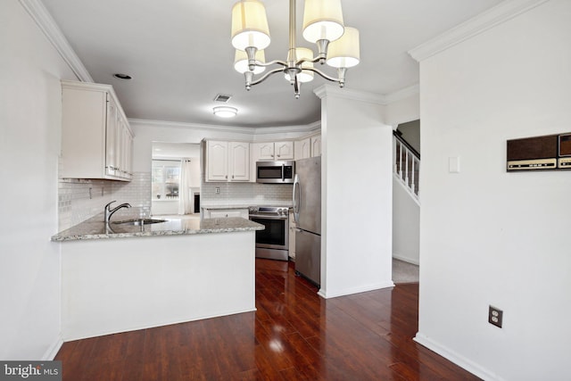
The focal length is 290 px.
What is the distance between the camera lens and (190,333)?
254cm

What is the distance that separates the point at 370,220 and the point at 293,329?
5.57 ft

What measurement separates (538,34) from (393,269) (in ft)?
11.8

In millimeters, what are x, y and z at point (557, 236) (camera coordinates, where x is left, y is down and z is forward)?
(-1540, 263, 1628)

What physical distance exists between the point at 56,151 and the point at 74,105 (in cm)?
42

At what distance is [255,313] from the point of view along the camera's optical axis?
2930mm

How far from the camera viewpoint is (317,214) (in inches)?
143

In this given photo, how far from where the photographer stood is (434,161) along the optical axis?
7.64 feet

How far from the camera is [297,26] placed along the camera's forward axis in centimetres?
209

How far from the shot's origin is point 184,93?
11.9 ft

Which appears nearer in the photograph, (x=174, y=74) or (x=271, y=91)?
(x=174, y=74)

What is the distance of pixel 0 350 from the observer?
4.92 feet

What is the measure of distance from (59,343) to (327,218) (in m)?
2.70

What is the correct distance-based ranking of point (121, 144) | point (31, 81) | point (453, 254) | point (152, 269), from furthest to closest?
point (121, 144) → point (152, 269) → point (453, 254) → point (31, 81)

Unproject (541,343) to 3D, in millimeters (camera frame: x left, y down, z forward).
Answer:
(-1498, 899, 1683)

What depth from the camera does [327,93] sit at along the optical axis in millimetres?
3348

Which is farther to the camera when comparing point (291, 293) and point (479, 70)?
point (291, 293)

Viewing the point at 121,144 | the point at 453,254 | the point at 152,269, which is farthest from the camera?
the point at 121,144

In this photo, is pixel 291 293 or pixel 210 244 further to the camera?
pixel 291 293

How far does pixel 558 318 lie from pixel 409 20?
2084 millimetres

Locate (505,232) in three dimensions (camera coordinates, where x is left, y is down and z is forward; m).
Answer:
(-1.44, 0.27, 1.87)

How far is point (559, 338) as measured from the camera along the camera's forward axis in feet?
5.28

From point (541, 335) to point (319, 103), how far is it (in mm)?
3277
